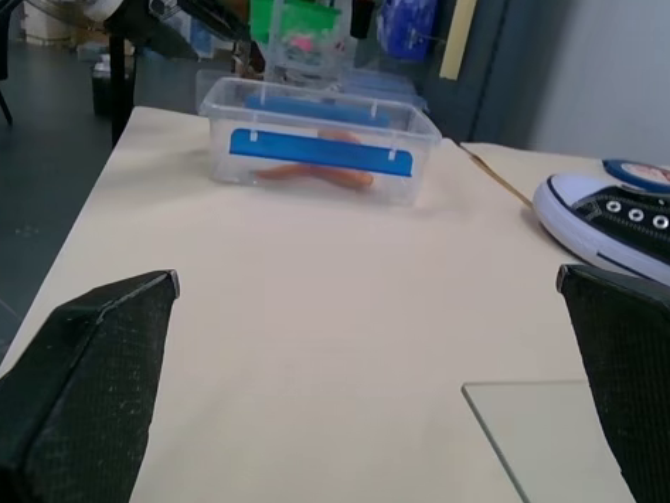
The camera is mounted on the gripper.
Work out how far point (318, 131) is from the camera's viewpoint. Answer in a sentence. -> Seen from the camera, point (318, 131) lies at a depth of 439 millimetres.
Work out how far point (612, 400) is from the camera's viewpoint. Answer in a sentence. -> Seen from the camera, point (612, 400) lies at a depth of 82 millimetres.
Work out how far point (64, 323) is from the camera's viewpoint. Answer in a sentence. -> Seen from the camera, point (64, 323) lies at a depth of 72 millimetres.
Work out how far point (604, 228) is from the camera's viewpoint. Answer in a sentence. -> Seen from the camera, point (604, 228) lies at a depth of 439 millimetres.
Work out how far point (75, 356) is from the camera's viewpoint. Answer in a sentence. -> Seen from the camera, point (75, 356) lies at a depth of 66 millimetres.
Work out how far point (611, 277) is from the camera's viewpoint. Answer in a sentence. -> Seen from the camera, point (611, 277) lies at a depth of 89 millimetres.
